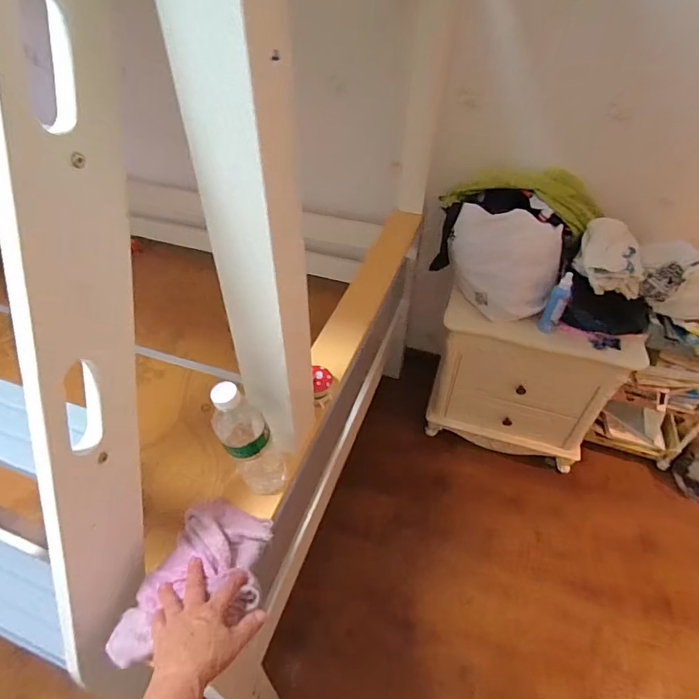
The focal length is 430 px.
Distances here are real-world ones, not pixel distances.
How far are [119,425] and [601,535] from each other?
144.5 centimetres

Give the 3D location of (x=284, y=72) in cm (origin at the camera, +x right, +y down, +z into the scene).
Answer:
(-18.1, -77.1, 120.4)

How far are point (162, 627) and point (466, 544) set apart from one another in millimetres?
1065

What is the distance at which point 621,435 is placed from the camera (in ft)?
4.83

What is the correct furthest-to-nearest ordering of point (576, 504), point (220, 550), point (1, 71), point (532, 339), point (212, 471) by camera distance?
point (576, 504)
point (532, 339)
point (212, 471)
point (220, 550)
point (1, 71)

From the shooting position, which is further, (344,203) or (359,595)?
(344,203)

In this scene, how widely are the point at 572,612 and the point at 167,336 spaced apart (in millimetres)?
1481

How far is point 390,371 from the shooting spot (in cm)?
169.7

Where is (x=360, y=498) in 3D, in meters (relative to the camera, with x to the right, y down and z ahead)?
(0.036, 0.501, 1.453)

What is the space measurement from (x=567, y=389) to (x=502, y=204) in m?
0.58

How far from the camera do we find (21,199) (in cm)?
33.0

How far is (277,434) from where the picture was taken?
0.63m

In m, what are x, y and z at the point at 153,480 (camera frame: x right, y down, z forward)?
(-0.499, 0.333, 1.102)

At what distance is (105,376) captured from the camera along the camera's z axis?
45.7 cm

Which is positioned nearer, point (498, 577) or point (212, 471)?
point (212, 471)

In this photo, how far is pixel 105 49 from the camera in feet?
1.20

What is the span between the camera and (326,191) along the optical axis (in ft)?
4.62

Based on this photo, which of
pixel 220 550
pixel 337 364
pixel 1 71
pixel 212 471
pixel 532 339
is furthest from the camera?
pixel 532 339

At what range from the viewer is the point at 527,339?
4.076 feet

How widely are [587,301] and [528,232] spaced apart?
0.782 ft

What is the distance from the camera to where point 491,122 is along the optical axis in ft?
4.30

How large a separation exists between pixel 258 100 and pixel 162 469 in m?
1.06

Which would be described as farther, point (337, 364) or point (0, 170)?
point (337, 364)
